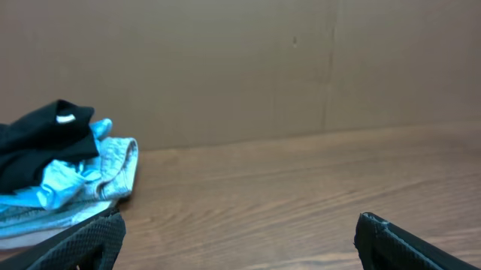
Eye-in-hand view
Measured left/right from the fingertips, the black fabric at pixel <39, 141> sits 12 inches to the left.
The depth at the black fabric at pixel <39, 141> is 15 inches.
